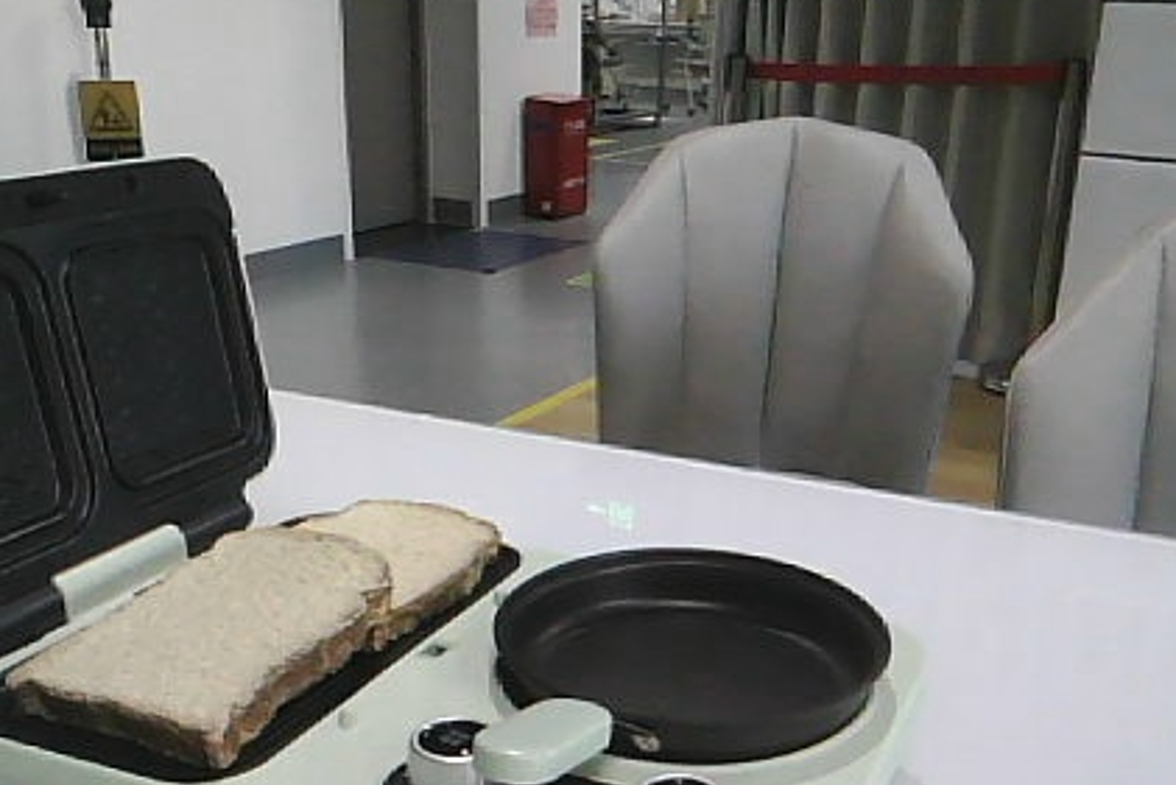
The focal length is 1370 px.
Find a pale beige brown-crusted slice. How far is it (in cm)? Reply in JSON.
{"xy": [188, 669], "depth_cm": 51.9}
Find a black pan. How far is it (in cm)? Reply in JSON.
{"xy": [722, 655], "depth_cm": 59.0}
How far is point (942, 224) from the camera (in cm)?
170.5
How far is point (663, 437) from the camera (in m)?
1.849
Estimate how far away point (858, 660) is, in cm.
56.1
